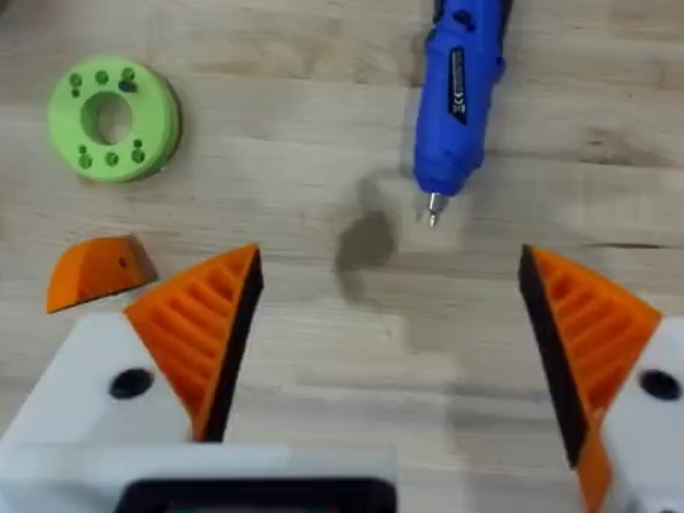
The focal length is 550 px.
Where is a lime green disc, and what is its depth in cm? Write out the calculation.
Position in the image: (104, 77)
Edges: (50, 119), (179, 119)
Span in the image = 179 − 50 = 129 px
Physical span ≈ 9.1 cm
Distance = focal length × physical span ÷ span in the image = 550 × 9.1 ÷ 129 = 38.8 cm
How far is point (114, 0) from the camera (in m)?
0.404
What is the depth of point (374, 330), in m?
0.416
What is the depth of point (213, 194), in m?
0.412
